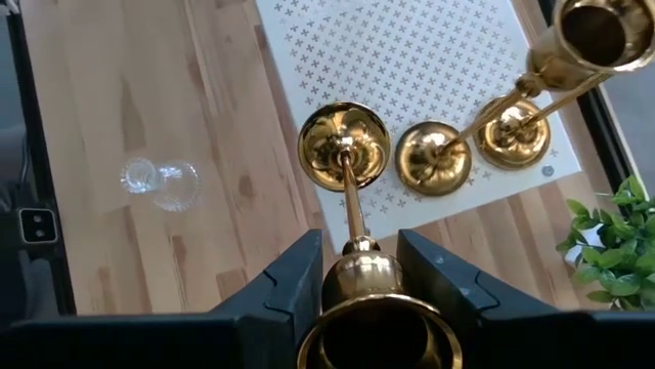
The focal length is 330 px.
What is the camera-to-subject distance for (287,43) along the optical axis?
30.5 cm

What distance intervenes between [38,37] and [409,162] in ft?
1.825

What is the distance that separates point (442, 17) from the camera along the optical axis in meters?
0.309

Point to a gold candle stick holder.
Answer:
[346, 185]

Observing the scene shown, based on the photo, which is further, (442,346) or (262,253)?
(262,253)

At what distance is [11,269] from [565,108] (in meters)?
0.939

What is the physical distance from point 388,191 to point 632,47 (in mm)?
194

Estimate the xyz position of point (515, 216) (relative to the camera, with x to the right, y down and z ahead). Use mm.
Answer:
(242, 43, 438)

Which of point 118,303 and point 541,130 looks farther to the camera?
point 118,303

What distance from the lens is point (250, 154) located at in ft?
1.475

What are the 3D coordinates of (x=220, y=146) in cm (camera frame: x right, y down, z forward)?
(-15.3, -5.2, 45.1)

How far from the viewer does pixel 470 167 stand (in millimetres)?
284

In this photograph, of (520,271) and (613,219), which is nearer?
(613,219)

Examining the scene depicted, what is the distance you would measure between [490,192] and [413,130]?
8.6 centimetres

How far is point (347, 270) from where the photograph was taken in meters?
0.083

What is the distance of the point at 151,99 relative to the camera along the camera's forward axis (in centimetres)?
45.9

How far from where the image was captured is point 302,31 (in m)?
0.307

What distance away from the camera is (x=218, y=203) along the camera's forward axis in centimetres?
44.1
